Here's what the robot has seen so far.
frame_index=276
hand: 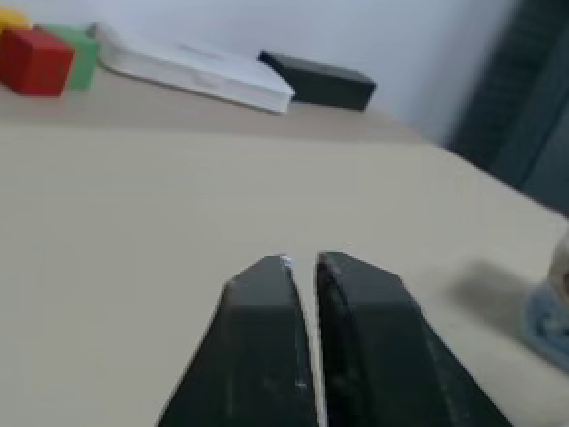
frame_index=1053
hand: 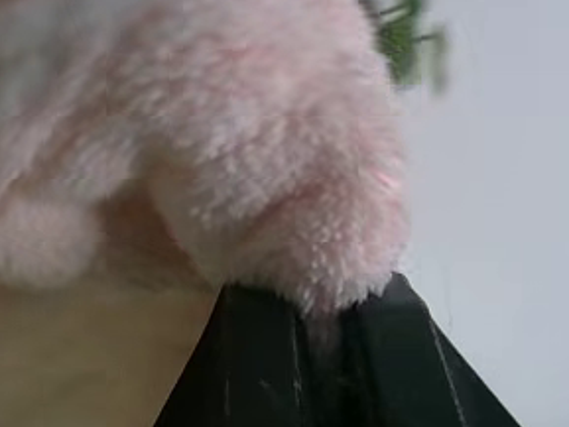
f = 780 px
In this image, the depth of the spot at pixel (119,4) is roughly 0.071 meters.
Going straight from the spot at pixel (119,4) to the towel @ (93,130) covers 0.012 meters.
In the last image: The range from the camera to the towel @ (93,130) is 0.073 meters.
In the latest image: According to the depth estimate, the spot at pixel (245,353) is 0.070 meters from the camera.
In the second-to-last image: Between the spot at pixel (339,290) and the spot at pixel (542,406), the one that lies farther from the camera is the spot at pixel (542,406).
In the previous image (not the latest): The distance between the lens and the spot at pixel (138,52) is 0.706 meters.
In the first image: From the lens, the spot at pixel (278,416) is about 0.066 meters away.
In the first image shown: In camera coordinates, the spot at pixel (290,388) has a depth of 0.069 meters.
